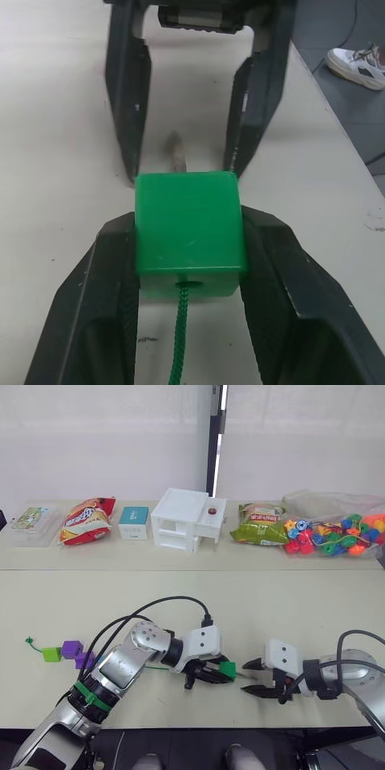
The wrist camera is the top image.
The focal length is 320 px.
- Teleop here, how wide is the dark green block at x=189, y=227 so I can set the jaws?
A: 9 millimetres B: 27 millimetres C: 16 millimetres
- B: 27 millimetres
- please estimate depth for the dark green block at x=189, y=227
A: 141 millimetres B: 242 millimetres C: 416 millimetres D: 82 millimetres
- D: 82 millimetres
